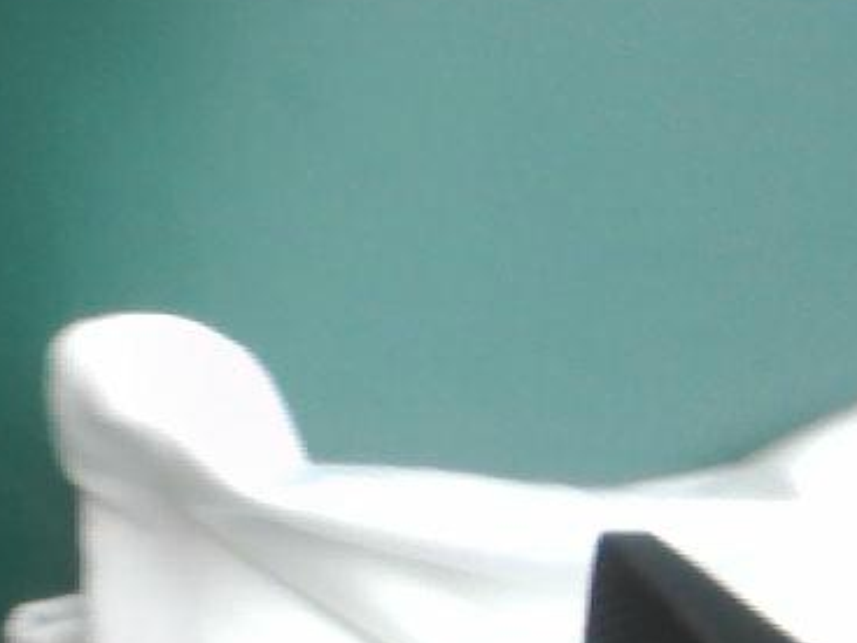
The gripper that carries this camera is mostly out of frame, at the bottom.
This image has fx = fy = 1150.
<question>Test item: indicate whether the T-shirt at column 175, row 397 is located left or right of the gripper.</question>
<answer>left</answer>
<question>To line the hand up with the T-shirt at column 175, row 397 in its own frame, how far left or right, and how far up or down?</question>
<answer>left: 1.9 cm, down: 3.3 cm</answer>
